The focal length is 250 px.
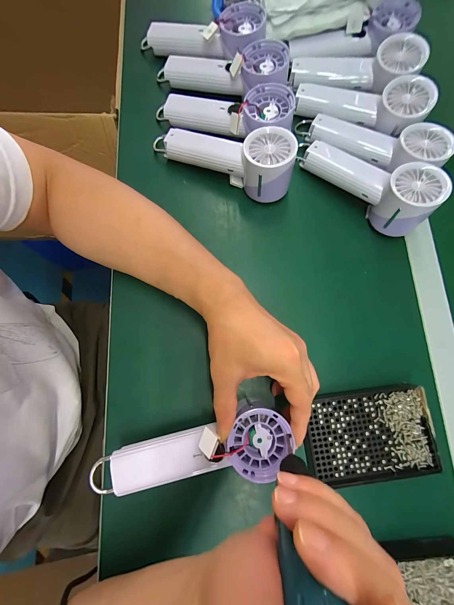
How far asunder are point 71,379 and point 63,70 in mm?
812

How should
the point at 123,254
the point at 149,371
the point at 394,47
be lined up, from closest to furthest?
the point at 123,254, the point at 149,371, the point at 394,47

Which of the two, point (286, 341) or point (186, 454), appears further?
point (186, 454)

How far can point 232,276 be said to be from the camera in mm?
255

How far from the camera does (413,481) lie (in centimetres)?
28.1

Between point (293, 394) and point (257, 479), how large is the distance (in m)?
0.09

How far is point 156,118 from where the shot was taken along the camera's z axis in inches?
14.24

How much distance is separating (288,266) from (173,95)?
288 mm

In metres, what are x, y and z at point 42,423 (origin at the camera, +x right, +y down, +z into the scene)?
(-0.226, 0.148, 0.300)

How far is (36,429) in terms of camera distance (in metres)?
0.29

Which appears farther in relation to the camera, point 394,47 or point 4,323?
point 394,47

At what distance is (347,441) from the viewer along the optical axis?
270 mm

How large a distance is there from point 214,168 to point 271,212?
95mm

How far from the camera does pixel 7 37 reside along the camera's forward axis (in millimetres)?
595

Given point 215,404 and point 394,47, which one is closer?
point 215,404

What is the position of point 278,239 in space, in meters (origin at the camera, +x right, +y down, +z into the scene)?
(0.073, -0.089, 0.347)

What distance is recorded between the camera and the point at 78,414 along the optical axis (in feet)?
1.15

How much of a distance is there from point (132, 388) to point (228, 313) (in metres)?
0.16

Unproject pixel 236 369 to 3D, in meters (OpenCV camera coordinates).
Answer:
(0.008, 0.059, 0.214)

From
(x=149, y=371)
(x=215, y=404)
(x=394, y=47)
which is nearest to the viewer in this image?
(x=215, y=404)

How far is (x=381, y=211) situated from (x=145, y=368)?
1.154ft

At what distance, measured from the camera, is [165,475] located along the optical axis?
0.23m

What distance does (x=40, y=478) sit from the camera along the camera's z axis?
29.1 cm
